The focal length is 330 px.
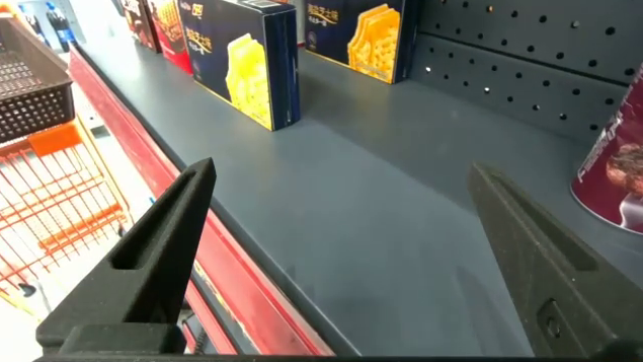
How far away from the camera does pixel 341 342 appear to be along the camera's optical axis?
19.3 centimetres

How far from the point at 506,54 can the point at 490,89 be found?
43mm

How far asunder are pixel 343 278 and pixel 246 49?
233 mm

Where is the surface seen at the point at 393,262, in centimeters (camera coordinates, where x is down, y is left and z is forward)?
(5.6, -5.0, 22.9)

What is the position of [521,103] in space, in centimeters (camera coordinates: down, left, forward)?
(-8.8, -22.9, 37.6)

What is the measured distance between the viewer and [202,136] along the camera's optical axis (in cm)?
33.6

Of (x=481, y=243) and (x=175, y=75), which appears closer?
(x=481, y=243)

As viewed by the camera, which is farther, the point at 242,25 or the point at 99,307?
the point at 242,25

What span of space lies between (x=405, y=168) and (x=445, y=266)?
0.098 m

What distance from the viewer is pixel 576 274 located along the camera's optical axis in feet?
0.248

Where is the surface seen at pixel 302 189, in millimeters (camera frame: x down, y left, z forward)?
(7, 16, 280)

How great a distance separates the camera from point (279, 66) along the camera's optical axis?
31.3 centimetres

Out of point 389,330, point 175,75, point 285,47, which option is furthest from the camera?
point 175,75

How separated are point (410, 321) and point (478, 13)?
0.337 metres

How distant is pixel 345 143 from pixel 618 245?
22.7cm

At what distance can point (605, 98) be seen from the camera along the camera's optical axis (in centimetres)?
32.2

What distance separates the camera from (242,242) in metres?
0.256

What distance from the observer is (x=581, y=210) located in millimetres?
270

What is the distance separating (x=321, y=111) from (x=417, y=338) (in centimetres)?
25.0

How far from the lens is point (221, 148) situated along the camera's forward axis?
32.2 centimetres

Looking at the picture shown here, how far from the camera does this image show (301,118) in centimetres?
35.7

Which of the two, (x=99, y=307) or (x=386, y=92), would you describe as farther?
(x=386, y=92)

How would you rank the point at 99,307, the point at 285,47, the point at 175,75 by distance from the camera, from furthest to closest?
the point at 175,75, the point at 285,47, the point at 99,307
